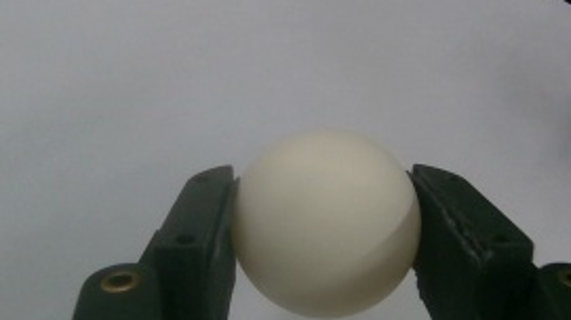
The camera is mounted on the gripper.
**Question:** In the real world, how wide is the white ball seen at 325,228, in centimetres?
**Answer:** 3.4 centimetres.

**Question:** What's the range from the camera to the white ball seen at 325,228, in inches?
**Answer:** 2.9 inches.

